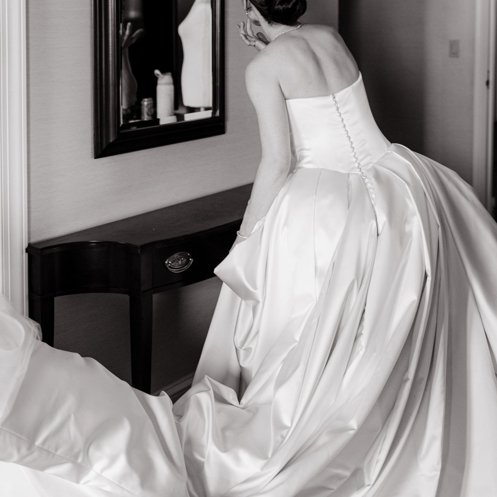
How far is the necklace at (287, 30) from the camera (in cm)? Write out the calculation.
Edges: (273, 38), (302, 25)
True size ≈ 9.6 cm
Size in pixels = √((302 - 273)² + (38 - 25)²) = 32 px
Focal length ≈ 810 px
Depth = focal length × true size / size in pixels = 810 × 9.6 / 32 = 243.0 cm
